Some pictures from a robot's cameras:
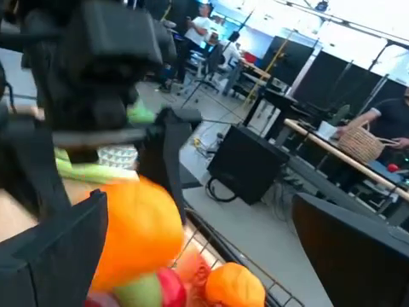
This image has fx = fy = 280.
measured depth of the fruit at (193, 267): 1.3 ft.
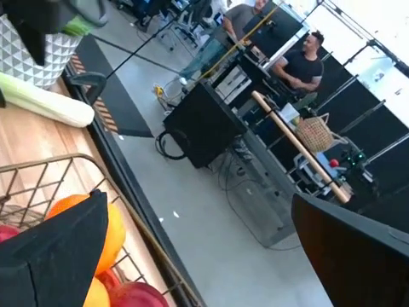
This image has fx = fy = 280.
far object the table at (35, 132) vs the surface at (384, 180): The surface at (384, 180).
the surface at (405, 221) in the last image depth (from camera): 11.9 ft.
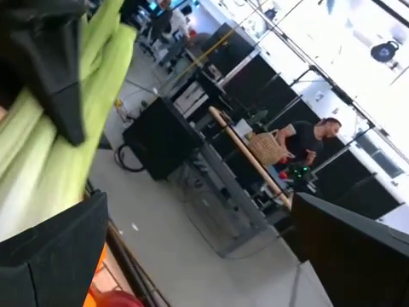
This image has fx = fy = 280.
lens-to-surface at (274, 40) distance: 12.9 ft.
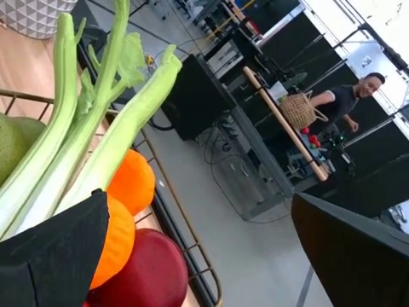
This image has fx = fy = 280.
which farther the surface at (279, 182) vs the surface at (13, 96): The surface at (279, 182).
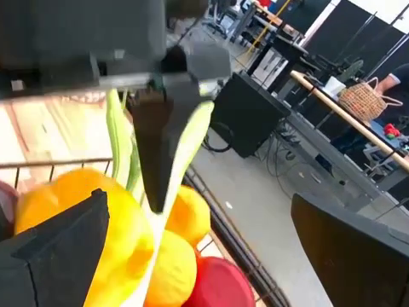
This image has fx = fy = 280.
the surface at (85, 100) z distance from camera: 1.8 ft.
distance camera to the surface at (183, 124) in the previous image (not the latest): 8.5 ft.
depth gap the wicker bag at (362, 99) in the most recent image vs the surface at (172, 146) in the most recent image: 7.1 ft.
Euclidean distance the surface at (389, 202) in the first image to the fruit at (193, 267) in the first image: 8.3 ft.
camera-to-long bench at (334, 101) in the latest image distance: 7.9 ft.
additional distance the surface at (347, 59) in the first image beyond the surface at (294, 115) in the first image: 2.4 ft.
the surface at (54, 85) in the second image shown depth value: 1.7 ft.
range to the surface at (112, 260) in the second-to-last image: 0.6 ft.
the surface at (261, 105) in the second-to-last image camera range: 9.1 ft.
